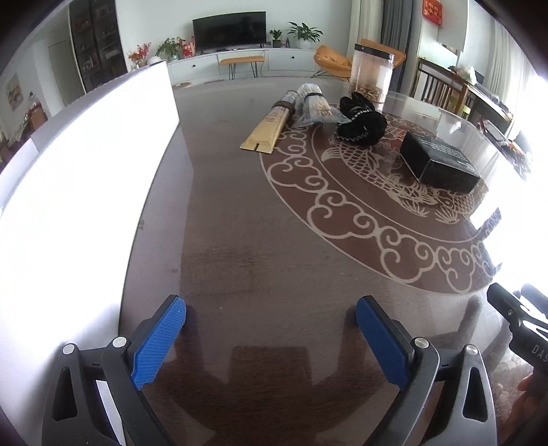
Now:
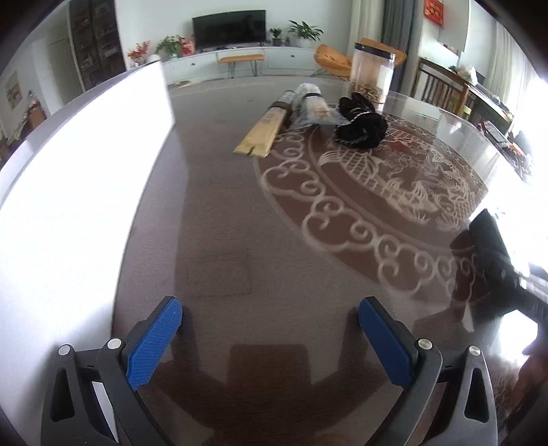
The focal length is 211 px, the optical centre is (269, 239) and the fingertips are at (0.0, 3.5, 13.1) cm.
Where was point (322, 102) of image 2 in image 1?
[323, 101]
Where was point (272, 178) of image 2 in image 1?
[277, 173]
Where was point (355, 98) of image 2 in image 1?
[355, 98]
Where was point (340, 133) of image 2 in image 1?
[341, 131]
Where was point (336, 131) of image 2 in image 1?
[338, 129]
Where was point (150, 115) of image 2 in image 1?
[157, 114]
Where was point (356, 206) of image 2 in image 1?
[357, 198]
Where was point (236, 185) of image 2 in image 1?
[242, 180]
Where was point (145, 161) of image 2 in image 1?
[150, 161]
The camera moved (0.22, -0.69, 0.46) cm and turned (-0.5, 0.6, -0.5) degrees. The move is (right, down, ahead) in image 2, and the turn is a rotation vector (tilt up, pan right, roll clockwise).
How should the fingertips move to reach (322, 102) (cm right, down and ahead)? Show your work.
In image 1: (323, 101)
Lens distortion: too large to triangulate
Depth ~ 20.9 cm
Right of the camera ~ 6.4 cm
Down from the camera ~ -16.5 cm
Offset = (right, down, depth) - fingertips = (6.4, -16.5, 20.9) - (0.0, 3.5, 13.1) = (6.4, -20.0, 7.8) cm
Between the fingers? no
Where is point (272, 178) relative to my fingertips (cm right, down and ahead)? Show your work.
In image 1: (277, 173)
Lens distortion: small
Corrected for the turn = (277, 173) rotated by (0.5, -0.6, 0.5) degrees = (275, 171)
Disparity in y = 171 - 178 = -7 px, too small to triangulate
Depth ~ 17.2 cm
Right of the camera = (x - centre x) * depth / focal length = (272 - 269) * 17.2 / 211 = 0.2 cm
Down from the camera = (y - centre y) * depth / focal length = (178 - 239) * 17.2 / 211 = -5.0 cm
Offset = (right, down, depth) - fingertips = (0.2, -5.0, 17.2) - (0.0, 3.5, 13.1) = (0.2, -8.5, 4.1) cm
Between the fingers? no
